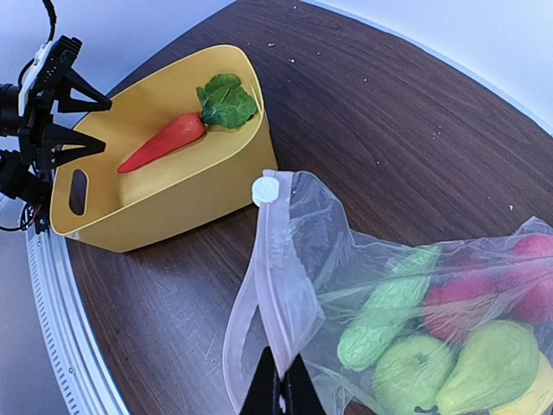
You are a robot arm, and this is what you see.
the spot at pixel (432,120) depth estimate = 35.6 cm.
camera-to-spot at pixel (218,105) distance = 41.6 cm.
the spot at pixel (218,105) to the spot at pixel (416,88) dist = 30.1 cm.
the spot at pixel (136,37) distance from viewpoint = 59.6 cm.
